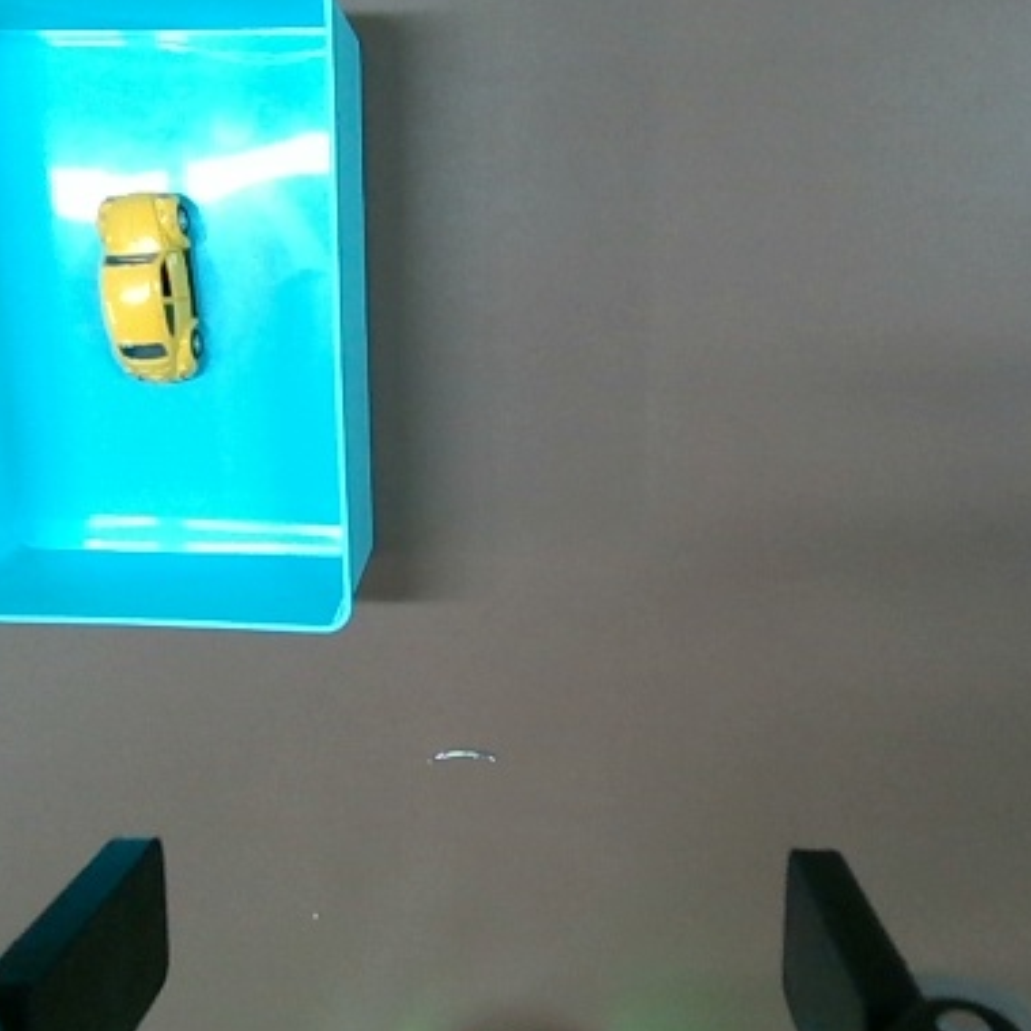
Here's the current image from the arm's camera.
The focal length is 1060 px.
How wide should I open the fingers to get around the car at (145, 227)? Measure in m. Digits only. 0.048
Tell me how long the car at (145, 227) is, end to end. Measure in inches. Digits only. 4.1
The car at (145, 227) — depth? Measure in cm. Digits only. 57.8
